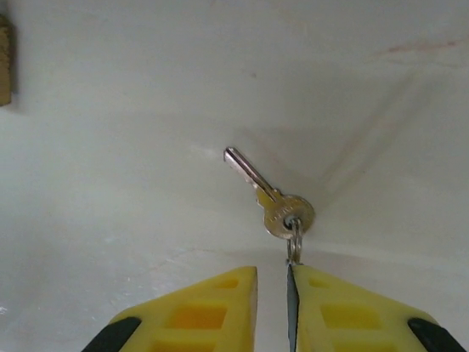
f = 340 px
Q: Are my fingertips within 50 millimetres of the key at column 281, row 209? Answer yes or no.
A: Yes.
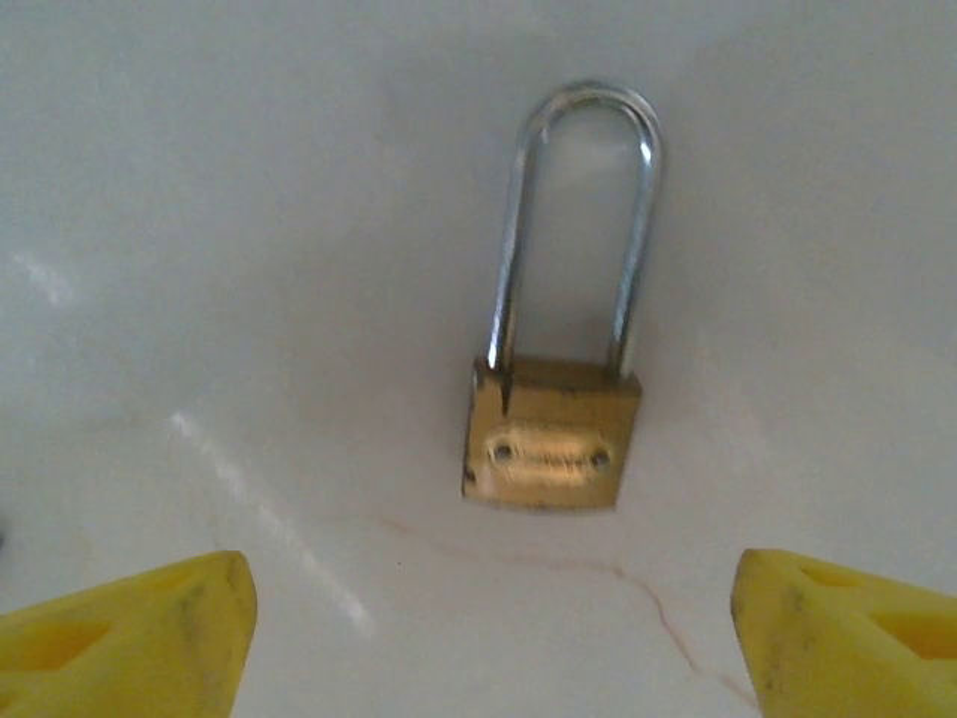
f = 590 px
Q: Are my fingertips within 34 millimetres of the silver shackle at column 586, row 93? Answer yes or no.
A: No.
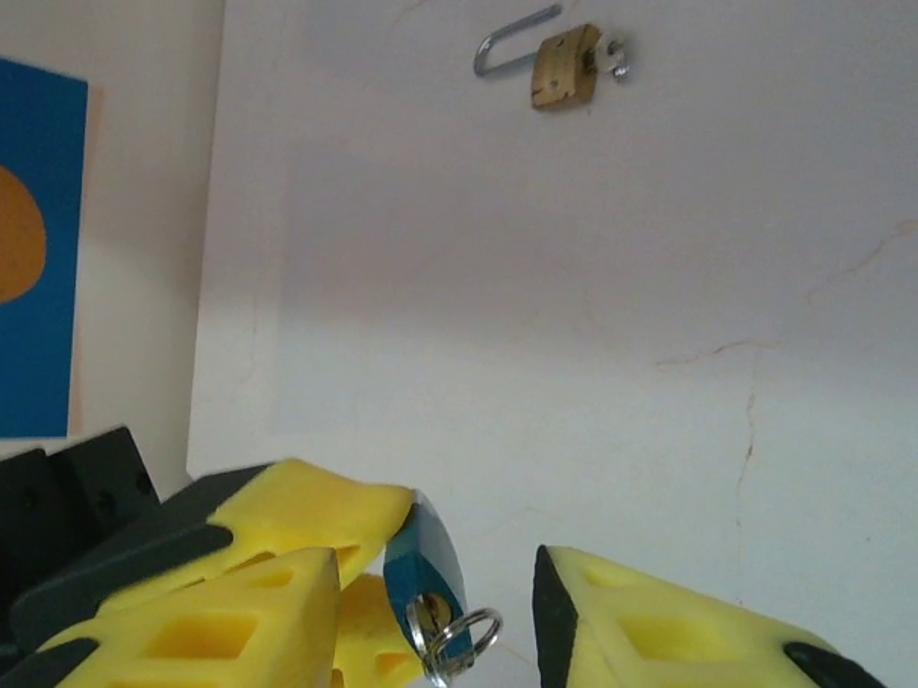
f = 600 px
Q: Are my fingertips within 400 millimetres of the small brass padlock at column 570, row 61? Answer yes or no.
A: Yes.
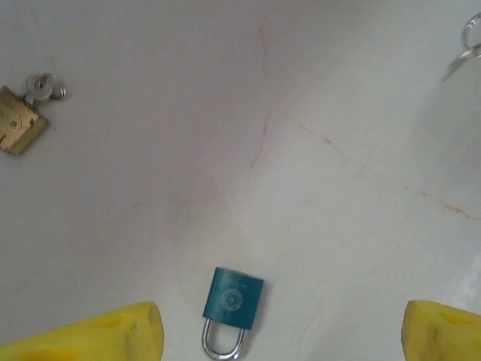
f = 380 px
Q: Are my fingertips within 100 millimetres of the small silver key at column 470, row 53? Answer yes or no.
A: No.
